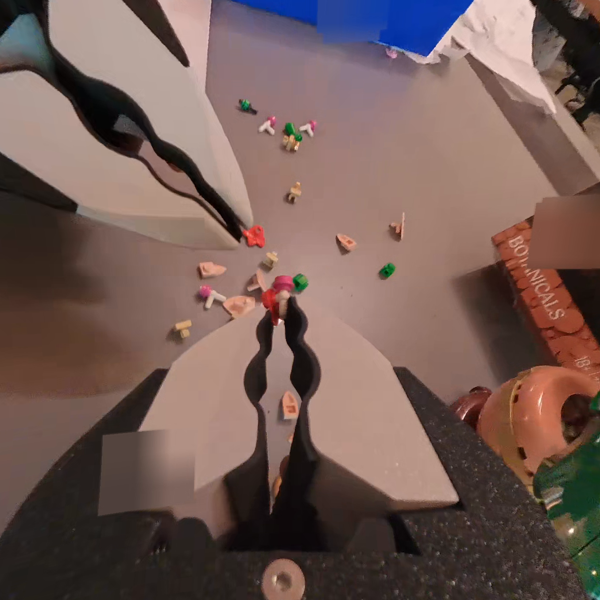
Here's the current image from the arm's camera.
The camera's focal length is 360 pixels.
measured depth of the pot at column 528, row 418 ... 157 millimetres
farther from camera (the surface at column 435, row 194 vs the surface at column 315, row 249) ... the surface at column 435, row 194
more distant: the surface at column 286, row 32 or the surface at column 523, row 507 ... the surface at column 286, row 32
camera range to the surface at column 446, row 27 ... 458 millimetres
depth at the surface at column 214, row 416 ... 77 millimetres
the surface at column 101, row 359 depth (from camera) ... 163 millimetres
